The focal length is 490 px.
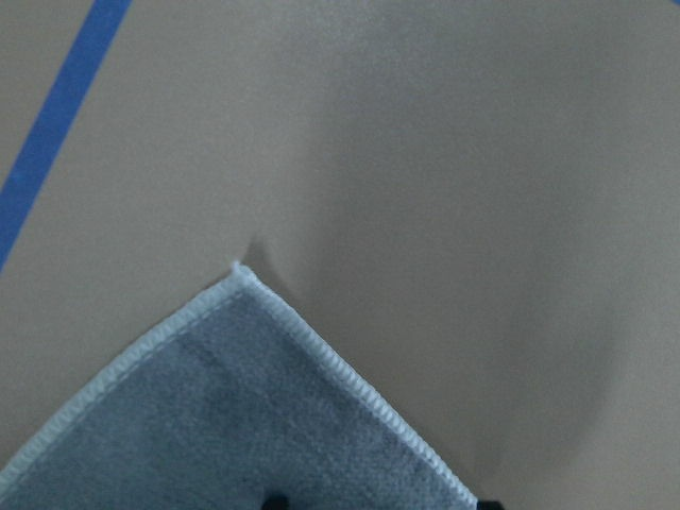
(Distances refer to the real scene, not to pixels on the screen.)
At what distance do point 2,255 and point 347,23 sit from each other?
0.130 metres

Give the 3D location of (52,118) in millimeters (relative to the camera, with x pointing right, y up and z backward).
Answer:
(-88, 41, -150)

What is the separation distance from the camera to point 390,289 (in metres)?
0.164

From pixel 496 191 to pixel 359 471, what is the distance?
0.338ft

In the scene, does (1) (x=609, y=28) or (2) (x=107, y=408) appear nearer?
(2) (x=107, y=408)

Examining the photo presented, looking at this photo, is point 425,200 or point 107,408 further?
point 425,200

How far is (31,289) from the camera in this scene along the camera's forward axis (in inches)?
5.83

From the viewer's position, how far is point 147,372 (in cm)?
14.8

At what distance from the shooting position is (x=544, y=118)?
17.2cm

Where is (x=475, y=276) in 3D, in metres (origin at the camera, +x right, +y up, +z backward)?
(0.046, -0.008, -0.168)

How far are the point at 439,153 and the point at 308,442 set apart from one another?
4.08 inches

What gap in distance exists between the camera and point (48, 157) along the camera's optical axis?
14.9 centimetres

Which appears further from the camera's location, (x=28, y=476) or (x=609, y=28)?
(x=609, y=28)

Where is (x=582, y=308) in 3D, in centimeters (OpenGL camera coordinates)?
(8.5, -2.0, -17.3)

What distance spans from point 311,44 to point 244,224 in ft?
0.208

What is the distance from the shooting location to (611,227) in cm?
17.5

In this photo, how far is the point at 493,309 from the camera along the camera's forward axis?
0.169 m

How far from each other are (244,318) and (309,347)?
2.2 cm

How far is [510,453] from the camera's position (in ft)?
0.553

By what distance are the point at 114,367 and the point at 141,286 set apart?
2.5cm

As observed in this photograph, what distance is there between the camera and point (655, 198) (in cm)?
17.8
